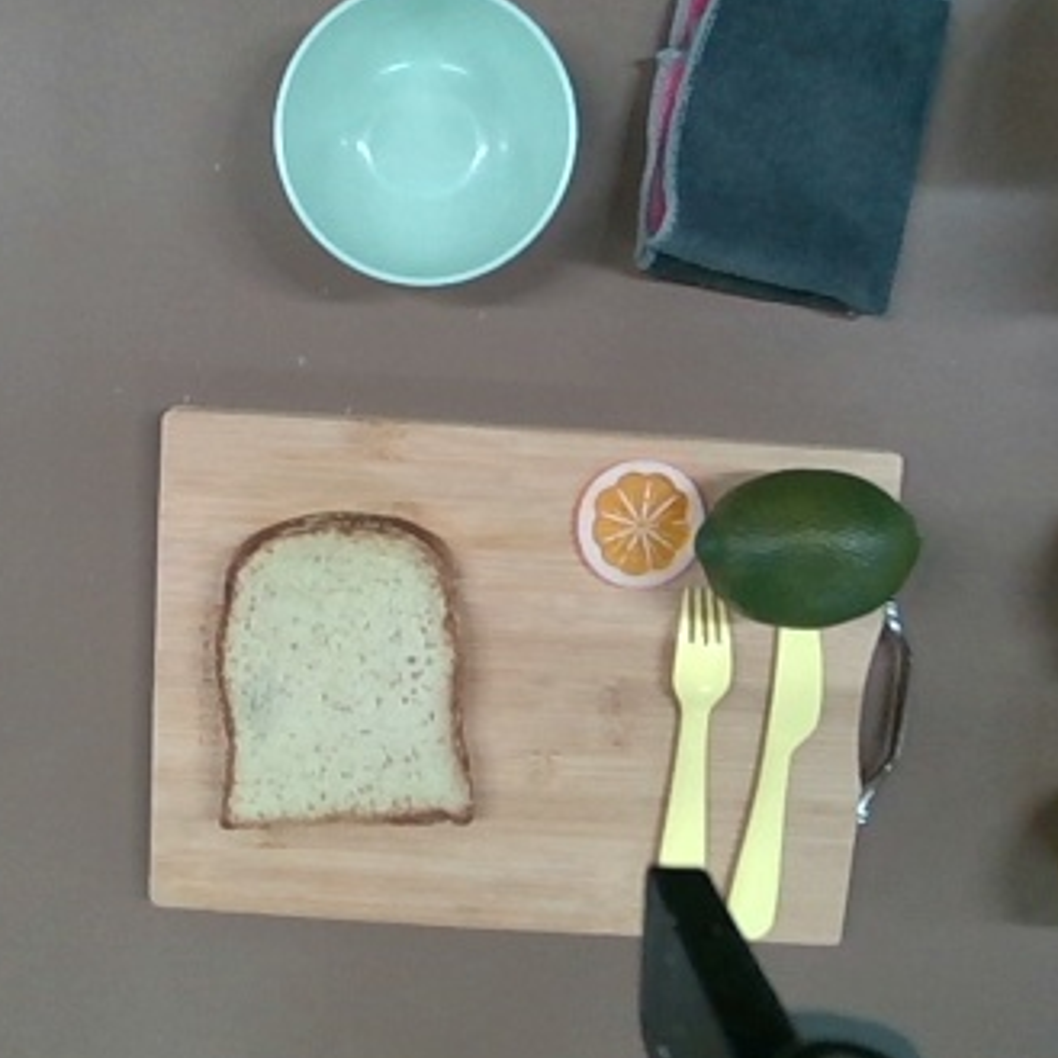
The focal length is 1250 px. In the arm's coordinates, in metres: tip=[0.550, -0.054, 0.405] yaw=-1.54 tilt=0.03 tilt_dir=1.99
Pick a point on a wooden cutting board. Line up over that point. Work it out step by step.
Wooden cutting board: pixel (567, 654)
Going straight down, the gripper lands at: (364, 463)
Offset right in the image: about 0.091 m
Offset up in the image: about -0.089 m
Image right, in the arm's axes = (cos(yaw), sin(yaw)) = (cos(-1.54), sin(-1.54)) = (0.031, -1.000)
Image up, in the arm's axes = (-sin(yaw), cos(yaw)) = (1.000, 0.031)
Move = offset right * image right + offset up * image up = 0.091 * (0.031, -1.000) + (-0.089) * (1.000, 0.031) = (-0.086, -0.094) m
New position = tip + move = (0.550, -0.054) + (-0.086, -0.094) = (0.464, -0.148) m
Length of the move = sqrt((-0.086)^2 + (-0.094)^2) = 0.127 m
Already lined up (within 0.02 m)? 0.127 >= 0.02, so no
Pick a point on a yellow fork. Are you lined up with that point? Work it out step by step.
Yellow fork: pixel (702, 670)
Going straight down, the gripper lands at: (364, 463)
Offset right in the image: about 0.150 m
Offset up in the image: about -0.095 m
Image right, in the arm's axes = (cos(yaw), sin(yaw)) = (cos(-1.54), sin(-1.54)) = (0.031, -1.000)
Image up, in the arm's axes = (-sin(yaw), cos(yaw)) = (1.000, 0.031)
Move = offset right * image right + offset up * image up = 0.150 * (0.031, -1.000) + (-0.095) * (1.000, 0.031) = (-0.090, -0.153) m
New position = tip + move = (0.550, -0.054) + (-0.090, -0.153) = (0.460, -0.207) m
Length of the move = sqrt((-0.090)^2 + (-0.153)^2) = 0.178 m
Lined up (within 0.02 m)? 0.178 >= 0.02, so no
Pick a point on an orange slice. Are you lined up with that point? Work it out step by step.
Orange slice: pixel (638, 509)
Going straight down, the gripper lands at: (364, 463)
Offset right in the image: about 0.121 m
Offset up in the image: about -0.022 m
Image right, in the arm's axes = (cos(yaw), sin(yaw)) = (cos(-1.54), sin(-1.54)) = (0.031, -1.000)
Image up, in the arm's axes = (-sin(yaw), cos(yaw)) = (1.000, 0.031)
Move = offset right * image right + offset up * image up = 0.121 * (0.031, -1.000) + (-0.022) * (1.000, 0.031) = (-0.018, -0.122) m
New position = tip + move = (0.550, -0.054) + (-0.018, -0.122) = (0.532, -0.176) m
Length of the move = sqrt((-0.018)^2 + (-0.122)^2) = 0.123 m
Lined up (within 0.02 m)? 0.123 >= 0.02, so no
